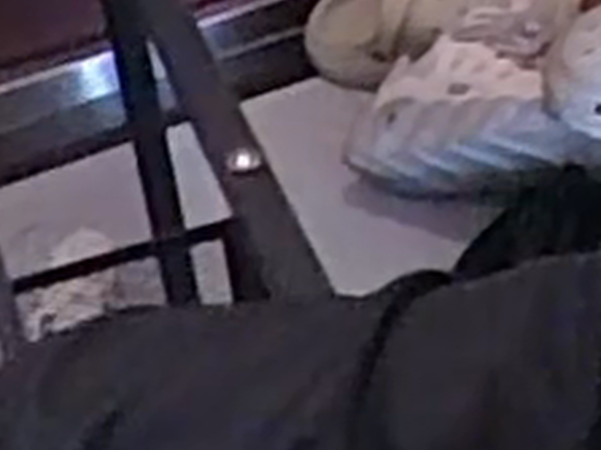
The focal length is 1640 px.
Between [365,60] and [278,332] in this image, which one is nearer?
[278,332]

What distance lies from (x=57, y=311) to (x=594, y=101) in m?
0.405

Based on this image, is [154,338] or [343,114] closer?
[154,338]

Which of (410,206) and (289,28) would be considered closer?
(410,206)

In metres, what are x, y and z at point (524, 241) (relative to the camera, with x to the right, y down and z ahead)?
(0.172, 0.012, 1.262)

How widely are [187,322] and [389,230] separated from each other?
958mm

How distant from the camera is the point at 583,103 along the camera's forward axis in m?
1.116

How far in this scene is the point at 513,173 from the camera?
1.257 meters

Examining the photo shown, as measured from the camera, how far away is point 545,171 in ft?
4.066

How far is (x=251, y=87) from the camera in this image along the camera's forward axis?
154.1 centimetres

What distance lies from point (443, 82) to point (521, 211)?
4.59 inches

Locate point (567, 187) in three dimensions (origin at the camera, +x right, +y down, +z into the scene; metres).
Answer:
(0.204, -0.029, 1.253)

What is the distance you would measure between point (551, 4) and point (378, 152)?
18.5cm

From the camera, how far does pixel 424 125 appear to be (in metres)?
1.256

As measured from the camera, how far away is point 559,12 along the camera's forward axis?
130.0 cm

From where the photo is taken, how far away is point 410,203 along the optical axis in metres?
1.335

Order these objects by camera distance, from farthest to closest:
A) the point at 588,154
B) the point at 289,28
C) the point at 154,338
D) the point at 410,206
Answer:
the point at 289,28 → the point at 410,206 → the point at 588,154 → the point at 154,338

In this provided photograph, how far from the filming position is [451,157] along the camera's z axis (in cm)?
122.6

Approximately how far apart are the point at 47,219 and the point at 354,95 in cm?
34.6

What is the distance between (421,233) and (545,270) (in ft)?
3.110

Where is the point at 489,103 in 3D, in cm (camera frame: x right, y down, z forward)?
(13.9, -8.9, 120.7)

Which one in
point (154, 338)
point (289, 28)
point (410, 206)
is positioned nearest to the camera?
point (154, 338)

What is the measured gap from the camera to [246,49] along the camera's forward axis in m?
1.531
